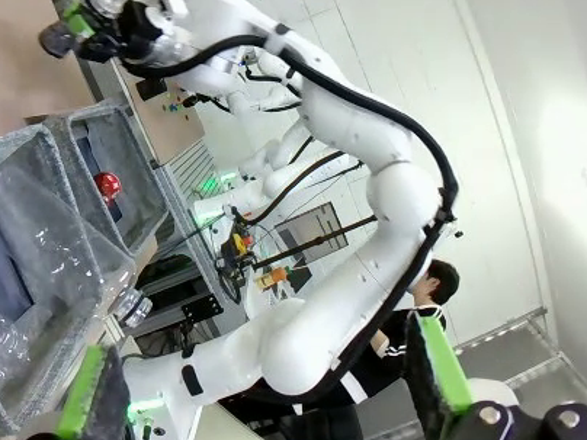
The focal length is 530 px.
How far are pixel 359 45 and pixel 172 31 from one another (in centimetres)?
275.3

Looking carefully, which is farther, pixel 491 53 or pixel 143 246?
pixel 491 53

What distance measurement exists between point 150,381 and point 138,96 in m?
1.313

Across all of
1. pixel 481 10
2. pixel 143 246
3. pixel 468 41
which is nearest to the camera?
pixel 143 246

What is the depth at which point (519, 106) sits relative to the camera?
3065 mm

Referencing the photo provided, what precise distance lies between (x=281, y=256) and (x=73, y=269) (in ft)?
6.535

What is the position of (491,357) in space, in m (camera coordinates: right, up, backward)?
(1.553, -1.068, -3.823)

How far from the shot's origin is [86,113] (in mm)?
756

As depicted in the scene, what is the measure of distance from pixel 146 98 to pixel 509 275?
3005 mm

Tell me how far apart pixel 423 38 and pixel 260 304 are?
2.110 m

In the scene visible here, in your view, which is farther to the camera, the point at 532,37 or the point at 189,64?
the point at 532,37

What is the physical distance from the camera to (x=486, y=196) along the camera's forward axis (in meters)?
3.590

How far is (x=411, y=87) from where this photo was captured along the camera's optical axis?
339.6 centimetres

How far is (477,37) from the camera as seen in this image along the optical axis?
3162mm

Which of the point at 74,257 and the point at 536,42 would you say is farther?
the point at 536,42

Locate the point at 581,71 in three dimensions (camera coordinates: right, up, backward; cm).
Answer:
(142.9, 70.3, -225.4)

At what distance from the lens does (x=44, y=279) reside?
1.853ft

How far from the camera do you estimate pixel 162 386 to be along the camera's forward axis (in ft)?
2.927

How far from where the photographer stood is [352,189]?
133.37 inches

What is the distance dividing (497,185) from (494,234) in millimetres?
370

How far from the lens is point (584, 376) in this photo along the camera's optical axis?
3.412m

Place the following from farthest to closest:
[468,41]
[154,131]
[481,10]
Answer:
[468,41], [481,10], [154,131]

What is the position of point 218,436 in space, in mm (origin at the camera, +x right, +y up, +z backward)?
(-159, -485, -1103)
